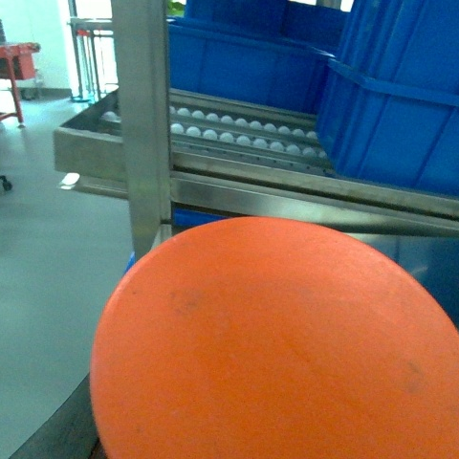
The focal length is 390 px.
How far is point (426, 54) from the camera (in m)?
0.567
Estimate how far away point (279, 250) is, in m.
0.079
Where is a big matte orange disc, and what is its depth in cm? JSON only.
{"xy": [260, 337], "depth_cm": 6.5}
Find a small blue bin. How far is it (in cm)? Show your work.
Pixel: (273, 72)
Opposite edges: (239, 99), (250, 38)
Size in pixels = √((250 - 239)² + (99 - 38)²) = 62 px
Real size ≈ 15.5 cm
Depth = focal length × real size / size in pixels = 390 × 15.5 / 62 = 97.5 cm
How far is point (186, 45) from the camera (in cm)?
99.2
